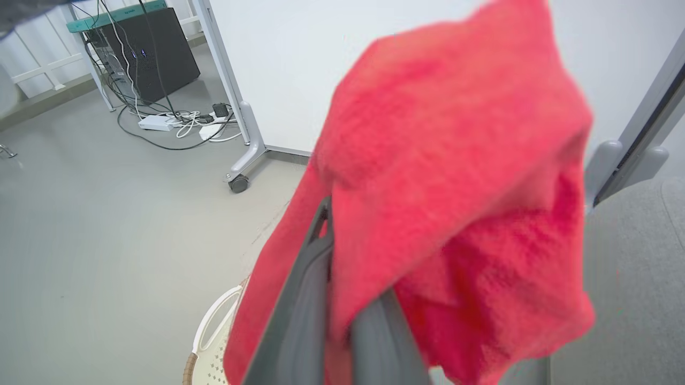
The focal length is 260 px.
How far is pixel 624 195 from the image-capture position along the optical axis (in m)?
0.326

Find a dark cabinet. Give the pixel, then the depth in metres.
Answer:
(150, 48), 1.470 metres

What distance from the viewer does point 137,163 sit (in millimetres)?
1078

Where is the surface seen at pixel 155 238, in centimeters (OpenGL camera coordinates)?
(-53.8, -13.7, -75.4)

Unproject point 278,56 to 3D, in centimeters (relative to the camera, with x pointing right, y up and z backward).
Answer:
(-16.0, 35.3, -67.7)

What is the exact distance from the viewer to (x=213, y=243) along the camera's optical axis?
71.5 centimetres

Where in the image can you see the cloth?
(439,161)

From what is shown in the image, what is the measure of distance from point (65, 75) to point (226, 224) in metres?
2.342

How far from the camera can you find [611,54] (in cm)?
41.3

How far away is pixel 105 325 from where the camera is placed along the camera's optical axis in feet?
1.858

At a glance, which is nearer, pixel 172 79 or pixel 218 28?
pixel 218 28

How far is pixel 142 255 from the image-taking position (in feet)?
2.322

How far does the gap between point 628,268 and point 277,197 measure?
0.764 m

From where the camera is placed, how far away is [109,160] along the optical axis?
1.124 metres

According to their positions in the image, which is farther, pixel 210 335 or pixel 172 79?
pixel 172 79

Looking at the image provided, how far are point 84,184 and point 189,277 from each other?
77.6cm

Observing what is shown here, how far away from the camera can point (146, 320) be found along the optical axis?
1.868 ft

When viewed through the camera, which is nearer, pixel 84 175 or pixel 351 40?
pixel 351 40

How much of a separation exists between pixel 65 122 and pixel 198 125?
106.5cm
